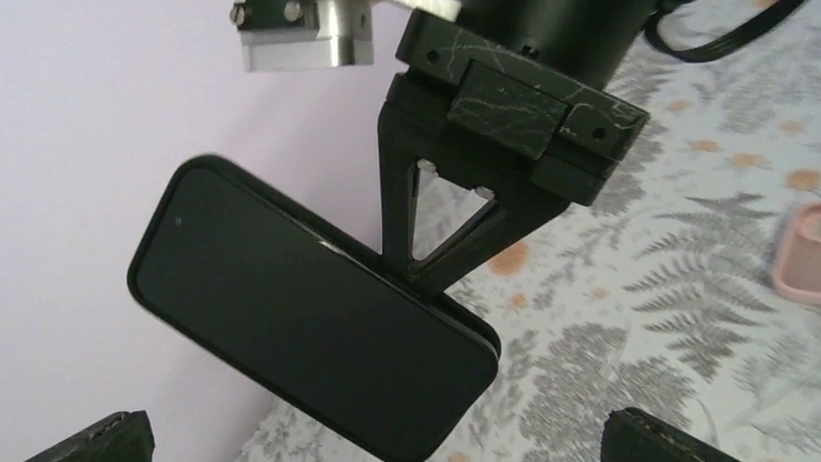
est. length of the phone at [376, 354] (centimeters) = 15
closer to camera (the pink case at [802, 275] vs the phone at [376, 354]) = phone
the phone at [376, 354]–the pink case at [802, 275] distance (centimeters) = 30
